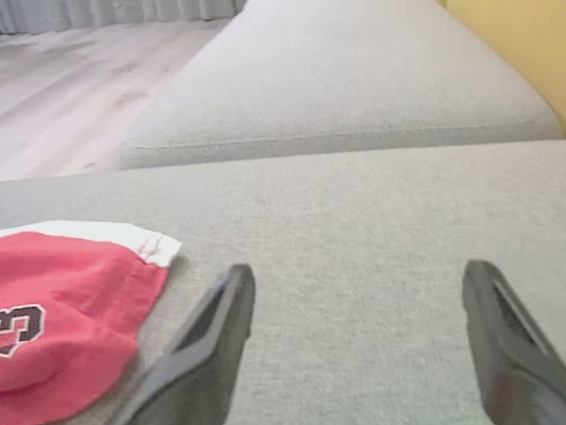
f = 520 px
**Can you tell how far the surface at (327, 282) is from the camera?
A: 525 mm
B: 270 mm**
B

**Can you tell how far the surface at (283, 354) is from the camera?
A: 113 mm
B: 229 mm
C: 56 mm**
B

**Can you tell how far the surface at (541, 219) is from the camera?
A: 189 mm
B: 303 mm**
B

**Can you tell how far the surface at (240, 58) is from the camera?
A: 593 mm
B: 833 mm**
B

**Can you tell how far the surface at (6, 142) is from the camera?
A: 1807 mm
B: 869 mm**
A

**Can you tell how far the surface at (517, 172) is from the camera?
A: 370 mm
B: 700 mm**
A

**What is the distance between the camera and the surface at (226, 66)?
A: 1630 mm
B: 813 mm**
B

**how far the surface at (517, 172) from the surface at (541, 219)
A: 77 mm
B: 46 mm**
A

